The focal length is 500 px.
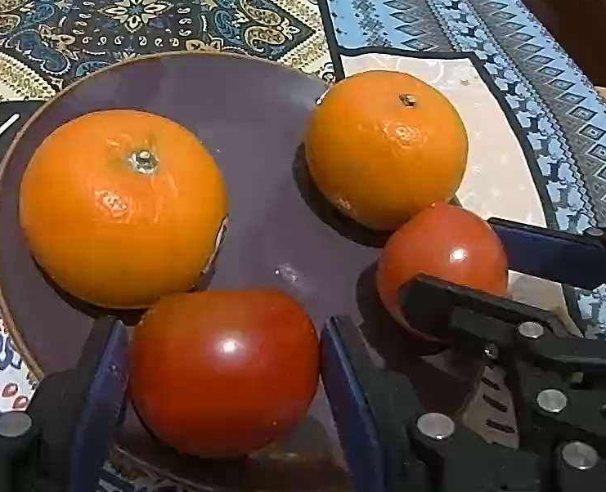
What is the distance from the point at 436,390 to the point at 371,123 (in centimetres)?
10.0

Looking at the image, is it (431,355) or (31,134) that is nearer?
(31,134)

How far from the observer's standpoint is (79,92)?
184mm

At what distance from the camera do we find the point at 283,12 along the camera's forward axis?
27.9cm

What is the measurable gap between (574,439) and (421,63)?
25.1 cm

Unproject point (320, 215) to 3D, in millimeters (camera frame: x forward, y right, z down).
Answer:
(208, 7, -13)

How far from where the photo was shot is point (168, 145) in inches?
5.47

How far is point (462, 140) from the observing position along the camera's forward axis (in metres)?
0.197

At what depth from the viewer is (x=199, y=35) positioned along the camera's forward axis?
0.236m

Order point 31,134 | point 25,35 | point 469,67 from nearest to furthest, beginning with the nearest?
point 31,134 < point 25,35 < point 469,67

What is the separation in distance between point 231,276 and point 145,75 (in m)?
0.099

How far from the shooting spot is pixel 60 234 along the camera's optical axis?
123 millimetres

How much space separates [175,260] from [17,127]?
0.330ft

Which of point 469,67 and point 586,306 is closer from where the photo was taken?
point 586,306

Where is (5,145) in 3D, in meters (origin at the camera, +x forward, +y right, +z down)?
(0.166, -0.114, -0.037)

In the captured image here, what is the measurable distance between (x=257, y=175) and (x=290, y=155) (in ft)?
0.065

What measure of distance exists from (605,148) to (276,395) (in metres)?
0.258

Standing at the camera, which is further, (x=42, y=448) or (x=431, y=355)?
(x=431, y=355)

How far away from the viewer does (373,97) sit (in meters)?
0.186

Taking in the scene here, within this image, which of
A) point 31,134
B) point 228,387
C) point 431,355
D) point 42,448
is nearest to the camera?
point 42,448

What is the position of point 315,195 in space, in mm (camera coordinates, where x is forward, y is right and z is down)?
(211, 5, -21)

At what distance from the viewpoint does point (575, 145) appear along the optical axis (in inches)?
10.20

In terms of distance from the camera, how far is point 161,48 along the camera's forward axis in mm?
231
